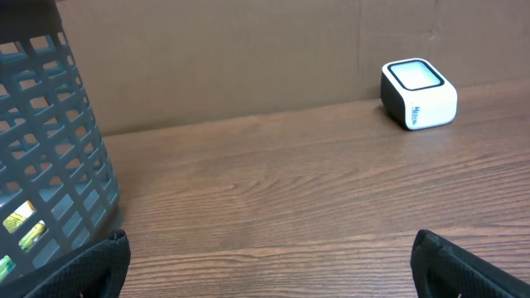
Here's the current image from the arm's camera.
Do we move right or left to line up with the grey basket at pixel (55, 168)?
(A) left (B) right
(A) left
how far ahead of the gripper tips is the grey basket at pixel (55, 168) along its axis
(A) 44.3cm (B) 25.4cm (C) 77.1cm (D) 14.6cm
(D) 14.6cm
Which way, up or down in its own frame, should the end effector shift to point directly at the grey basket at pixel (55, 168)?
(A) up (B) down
(B) down
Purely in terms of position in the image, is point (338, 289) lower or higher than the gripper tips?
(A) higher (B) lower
(B) lower
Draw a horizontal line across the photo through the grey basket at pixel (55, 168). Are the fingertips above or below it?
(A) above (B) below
(B) below
